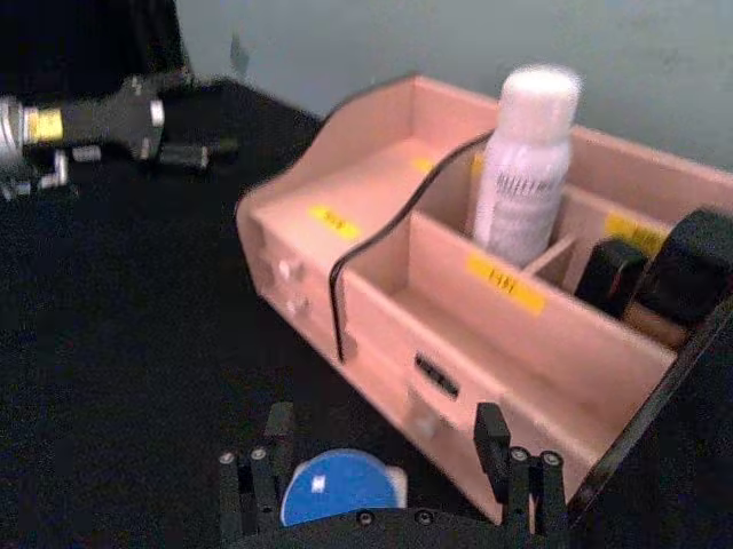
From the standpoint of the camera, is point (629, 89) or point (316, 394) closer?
point (316, 394)

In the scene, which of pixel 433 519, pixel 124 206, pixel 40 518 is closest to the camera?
pixel 433 519

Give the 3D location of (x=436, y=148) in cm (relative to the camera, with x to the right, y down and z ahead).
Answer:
(6.4, -11.1, 39.6)

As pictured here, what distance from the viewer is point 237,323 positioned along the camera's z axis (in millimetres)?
363

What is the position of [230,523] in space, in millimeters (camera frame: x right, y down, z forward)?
(-34, 65, 116)

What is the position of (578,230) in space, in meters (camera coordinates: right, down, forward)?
(0.127, -0.026, 0.265)

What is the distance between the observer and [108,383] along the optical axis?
0.33m

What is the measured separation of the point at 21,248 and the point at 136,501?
12.92 inches

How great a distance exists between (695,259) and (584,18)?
252mm

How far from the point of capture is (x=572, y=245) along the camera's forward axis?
0.27 meters

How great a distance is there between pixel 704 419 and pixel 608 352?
13.4cm

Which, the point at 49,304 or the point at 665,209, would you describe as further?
the point at 49,304

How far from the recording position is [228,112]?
69.7cm

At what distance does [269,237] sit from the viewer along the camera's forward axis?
0.33 meters

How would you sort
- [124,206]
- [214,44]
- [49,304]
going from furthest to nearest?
[214,44] → [124,206] → [49,304]

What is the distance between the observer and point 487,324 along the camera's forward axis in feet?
0.90

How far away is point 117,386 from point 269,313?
0.397 feet

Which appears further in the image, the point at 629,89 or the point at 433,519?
the point at 629,89

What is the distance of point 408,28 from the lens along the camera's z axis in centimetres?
47.6

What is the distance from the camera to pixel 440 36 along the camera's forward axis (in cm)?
45.0

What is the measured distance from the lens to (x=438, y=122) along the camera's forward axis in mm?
381

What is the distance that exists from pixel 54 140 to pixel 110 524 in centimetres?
26.4

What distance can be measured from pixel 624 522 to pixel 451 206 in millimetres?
211
